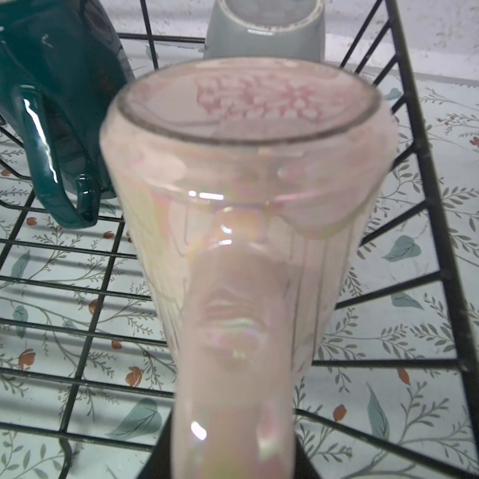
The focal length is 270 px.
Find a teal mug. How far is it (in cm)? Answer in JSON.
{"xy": [41, 50], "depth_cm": 12.9}
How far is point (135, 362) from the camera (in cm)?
18.6
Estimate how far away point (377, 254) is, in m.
0.215
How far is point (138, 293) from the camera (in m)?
0.205
